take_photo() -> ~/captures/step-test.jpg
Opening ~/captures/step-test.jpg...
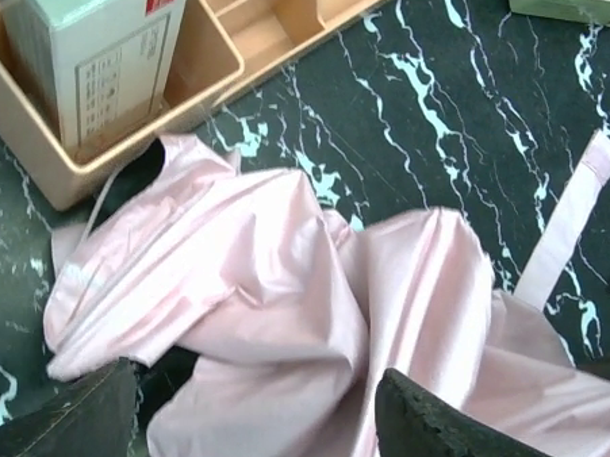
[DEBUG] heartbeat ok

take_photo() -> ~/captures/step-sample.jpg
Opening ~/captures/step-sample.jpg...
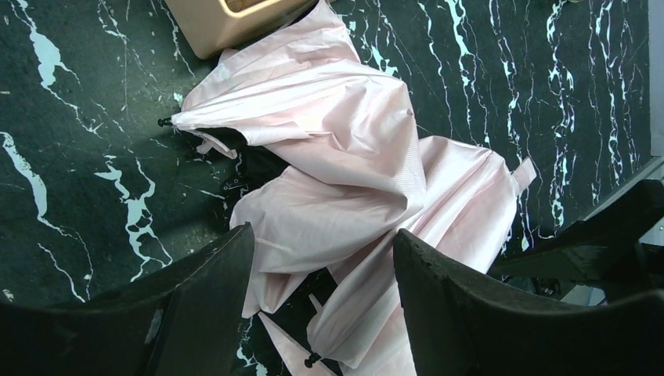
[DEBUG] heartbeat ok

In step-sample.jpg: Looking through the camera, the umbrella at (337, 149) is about 18 cm away.
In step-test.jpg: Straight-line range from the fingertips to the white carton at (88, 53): 12 cm.
